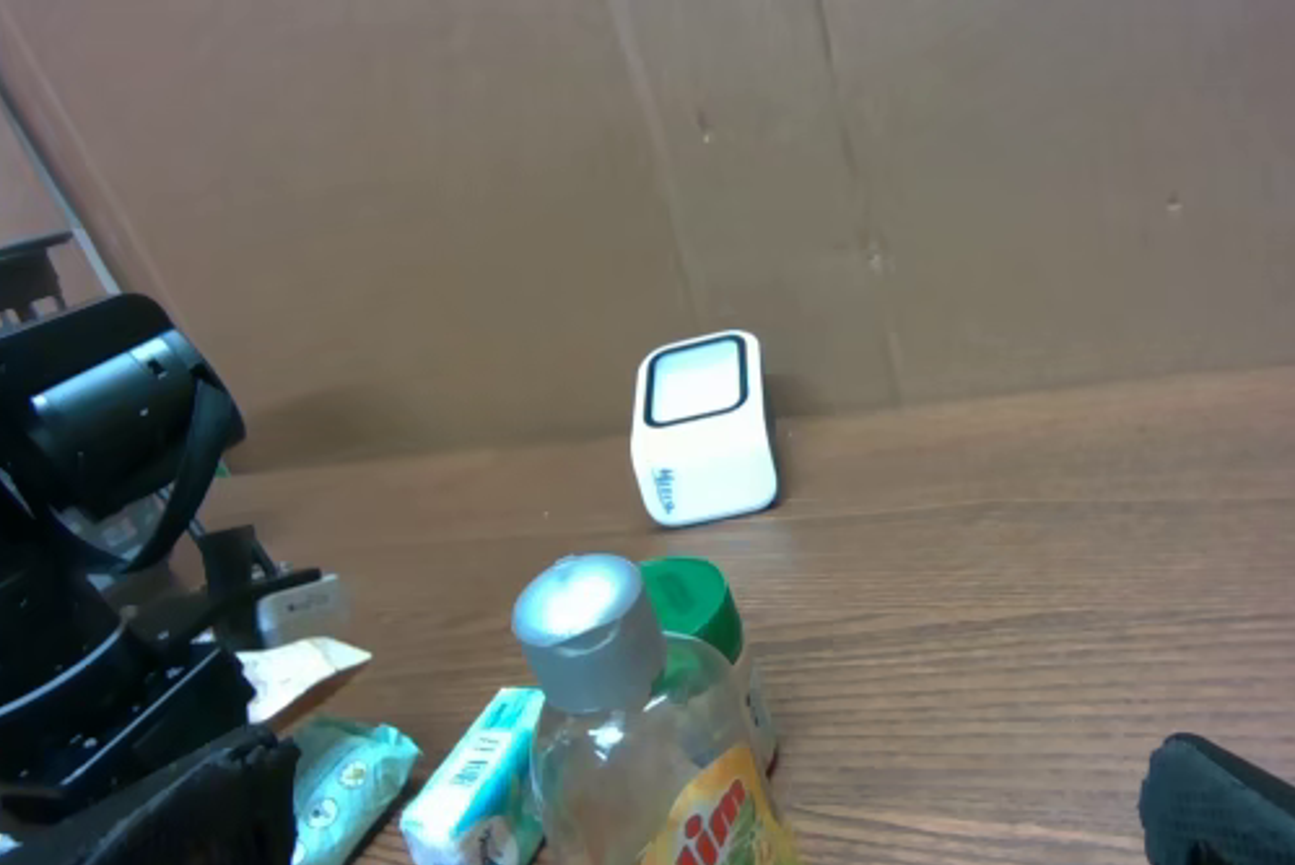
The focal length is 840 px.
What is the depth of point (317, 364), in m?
0.855
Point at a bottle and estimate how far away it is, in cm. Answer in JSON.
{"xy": [673, 848], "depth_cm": 19.7}
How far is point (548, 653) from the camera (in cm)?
18.1
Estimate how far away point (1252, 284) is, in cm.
51.5
